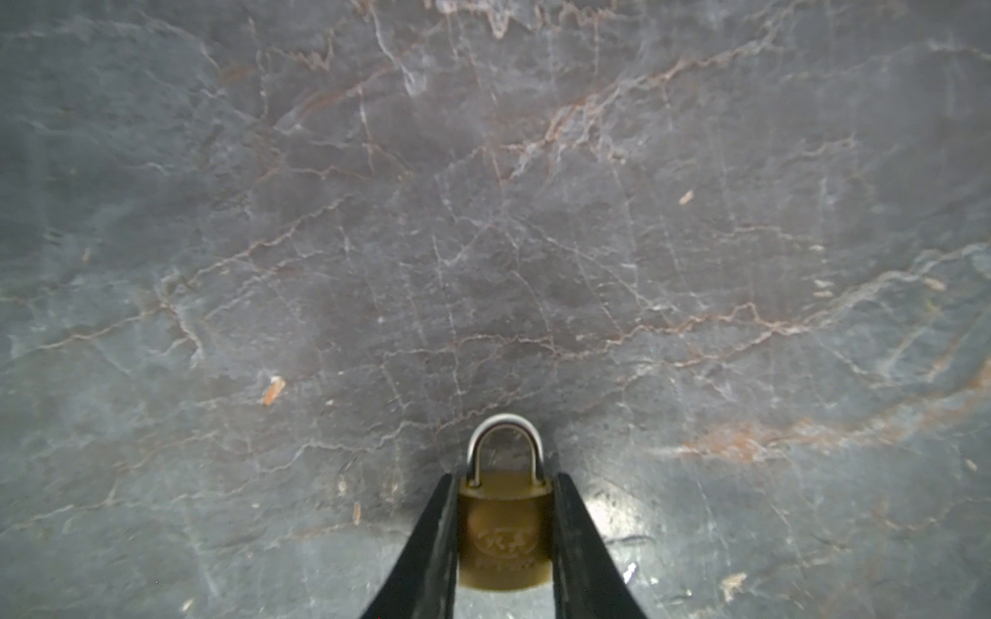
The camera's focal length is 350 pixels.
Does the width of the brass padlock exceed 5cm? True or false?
False

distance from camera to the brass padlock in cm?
8.2cm

